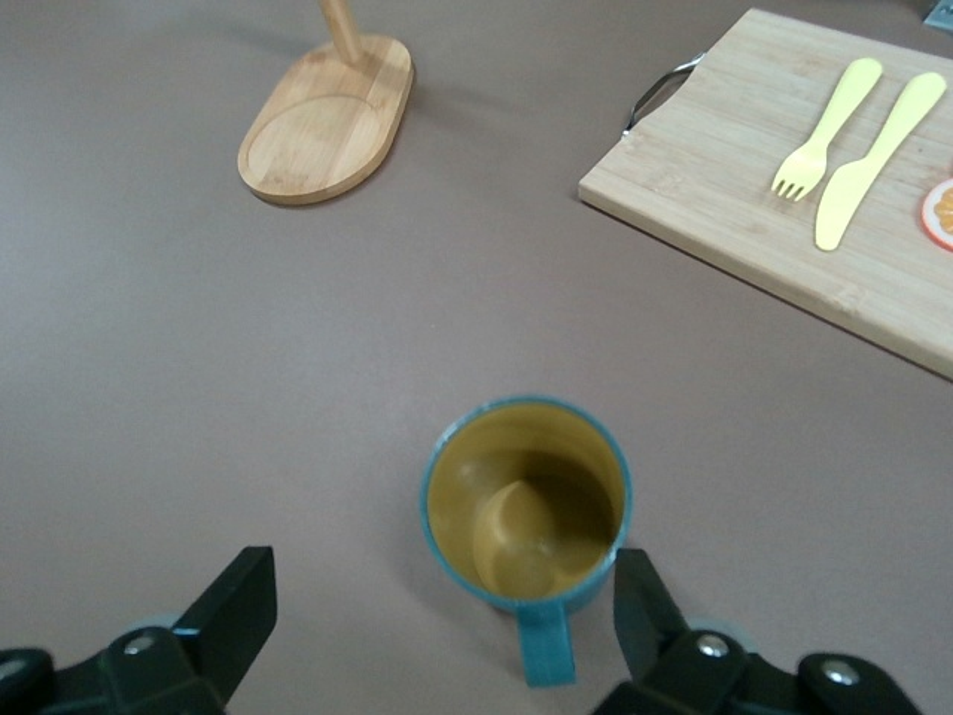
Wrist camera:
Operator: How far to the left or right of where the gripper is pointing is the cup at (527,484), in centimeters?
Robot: Right by 3.5 centimeters.
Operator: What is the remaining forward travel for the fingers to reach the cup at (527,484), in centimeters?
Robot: 14.8 centimeters.
